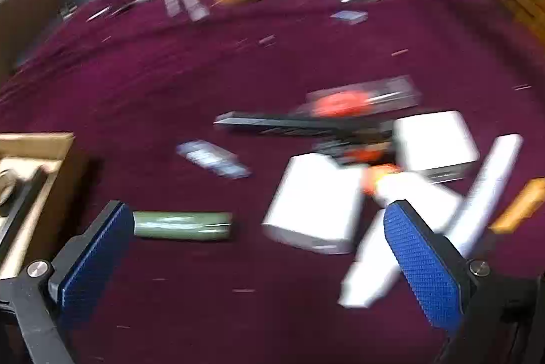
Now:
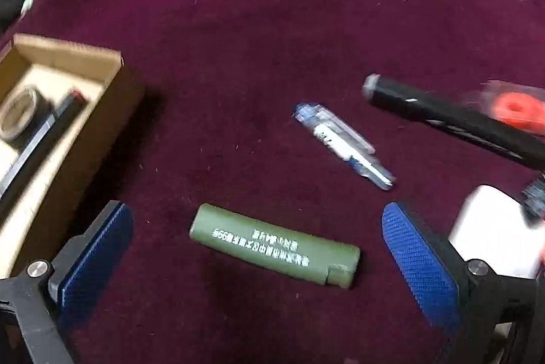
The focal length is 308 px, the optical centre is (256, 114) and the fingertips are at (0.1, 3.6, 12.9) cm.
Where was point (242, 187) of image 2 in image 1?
[158, 199]
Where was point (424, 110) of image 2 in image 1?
[258, 125]
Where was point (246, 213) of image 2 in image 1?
[164, 214]
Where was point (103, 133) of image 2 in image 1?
[65, 189]
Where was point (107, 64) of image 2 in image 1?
[62, 142]
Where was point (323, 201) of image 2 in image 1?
[204, 194]
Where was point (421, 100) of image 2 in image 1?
[258, 119]
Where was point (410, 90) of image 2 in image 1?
[256, 115]
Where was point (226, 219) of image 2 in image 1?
[151, 215]
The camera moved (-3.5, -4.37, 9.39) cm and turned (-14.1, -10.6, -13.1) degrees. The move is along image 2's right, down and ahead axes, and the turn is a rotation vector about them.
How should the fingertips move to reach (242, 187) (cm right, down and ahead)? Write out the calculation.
Match in image 1: (158, 199)
Lens distortion: small
With the camera's turn undone = (158, 199) rotated by (14.1, 10.6, 13.1) degrees = (213, 103)
Shift in y = 103 - 187 = -84 px
Pixels from centre = 103 - 114 = -11 px
Depth = (focal length * move down - pixels from centre * move ahead) / shift = (308 * (-4.37) - (-11) * 9.39) / (-84) = (-1345.96 - (-103.29)) / (-84) = -1242.67 / (-84) = 14.8 cm
Right of the camera = (x - centre x) * depth / focal length = (242 - 256) * 14.8 / 308 = -0.7 cm
Down from the camera = (y - centre y) * depth / focal length = (187 - 114) * 14.8 / 308 = 3.5 cm
Offset = (right, down, depth) - fingertips = (-0.7, 3.5, 14.8) - (0.1, 3.6, 12.9) = (-0.8, -0.1, 1.9) cm
If I closed now, would that point be between the fingertips? no
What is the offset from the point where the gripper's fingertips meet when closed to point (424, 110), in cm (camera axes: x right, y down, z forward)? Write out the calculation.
Match in image 1: (258, 125)
Lens distortion: too large to triangulate
Depth by eye: about 14.8 cm
Right of the camera: about 9.0 cm
Down from the camera: about -0.3 cm
Offset = (right, down, depth) - fingertips = (9.0, -0.3, 14.8) - (0.1, 3.6, 12.9) = (8.9, -3.9, 1.9) cm
If I closed now, would that point be between the fingertips? no
